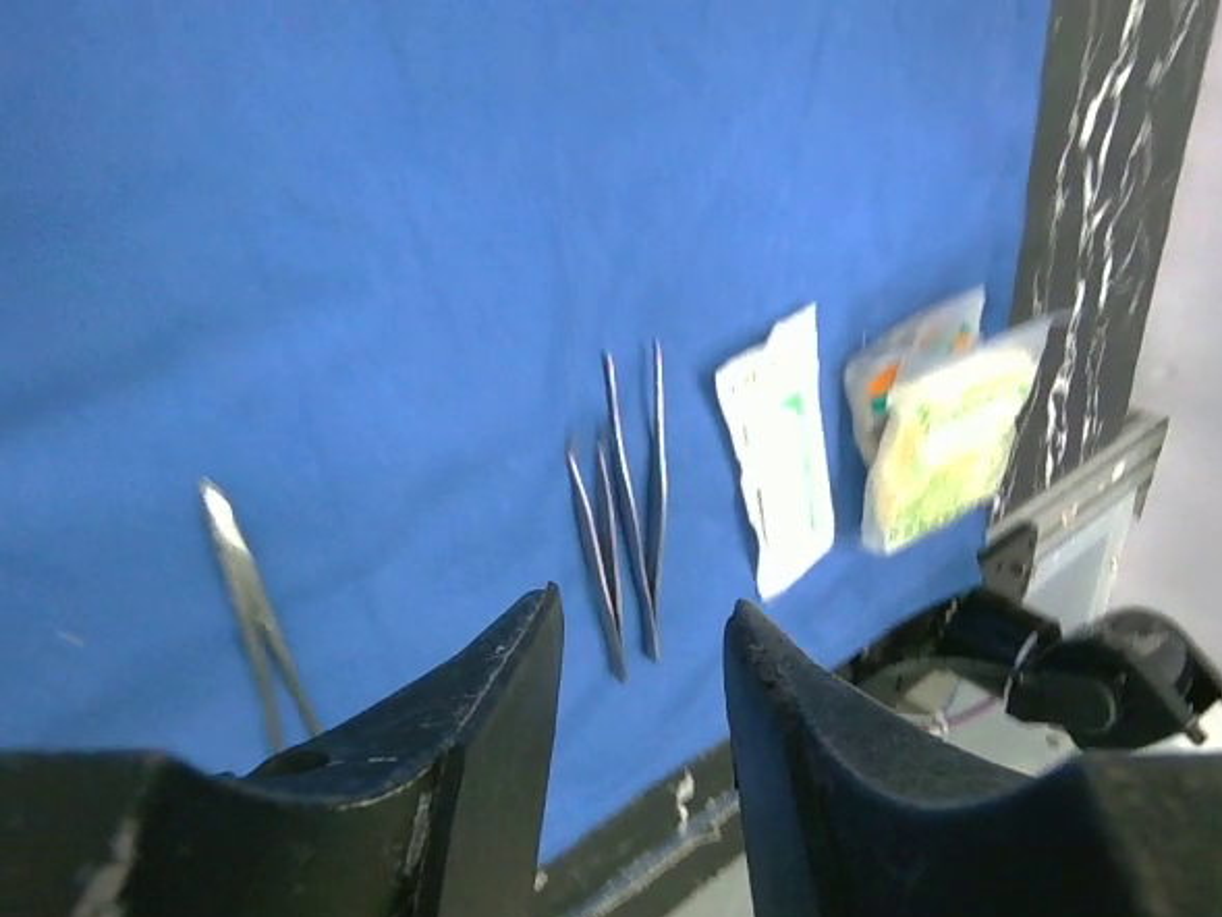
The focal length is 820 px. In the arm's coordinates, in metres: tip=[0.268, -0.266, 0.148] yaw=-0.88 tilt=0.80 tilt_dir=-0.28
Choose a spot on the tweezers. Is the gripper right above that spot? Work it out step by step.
Tweezers: at (264, 644)
Spot straight below the gripper: (367, 423)
Offset right in the picture ≈ -0.040 m
Offset up in the picture ≈ -0.060 m
Picture right, in the arm's axes = (cos(yaw), sin(yaw)) = (cos(-0.88), sin(-0.88)) = (0.637, -0.771)
Picture up, in the arm's axes = (-sin(yaw), cos(yaw)) = (0.771, 0.637)
Move = offset right * picture right + offset up * picture up = -0.040 * (0.637, -0.771) + (-0.060) * (0.771, 0.637) = (-0.072, -0.007) m
New position = tip + move = (0.268, -0.266) + (-0.072, -0.007) = (0.196, -0.273) m
Distance to move = sqrt((-0.072)^2 + (-0.007)^2) = 0.072 m
Lined up (within 0.02 m)? 0.072 >= 0.02, so no
